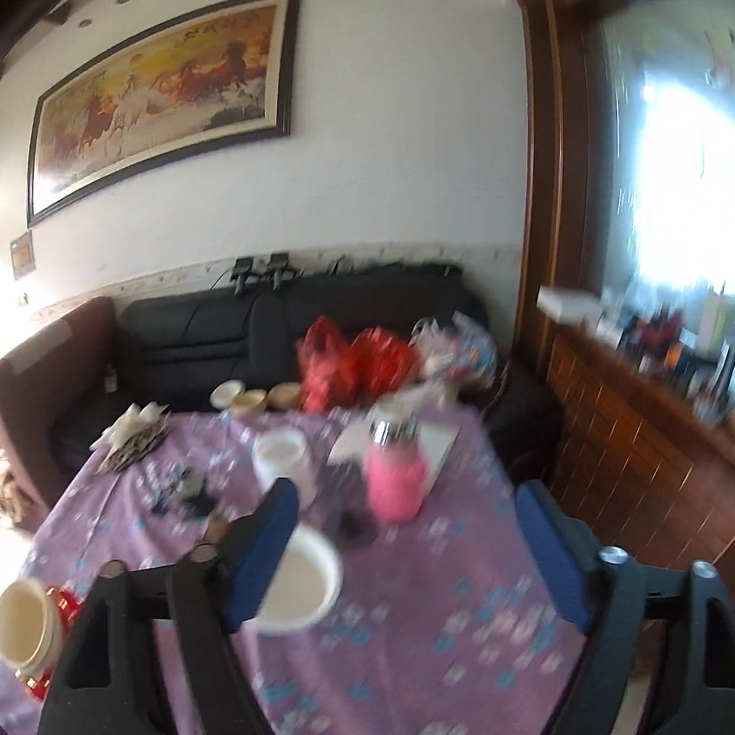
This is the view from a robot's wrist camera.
> For a two-finger grasp, how wide is the pink bottle?
A. 3.5 in
B. 1.7 in
A. 3.5 in
> What's the depth to the pink bottle?
A. 8.0 in
B. 17.7 in
C. 11.9 in
B. 17.7 in
> In this picture, how far from the camera is the smaller white bowl located at (231, 388)?
A. 234.7 in
B. 53.6 in
C. 112.1 in
B. 53.6 in
> Tell me how far it is between the pink bottle located at (394, 468) and the smaller white bowl located at (231, 388).
A. 91.8 in
B. 46.2 in
B. 46.2 in
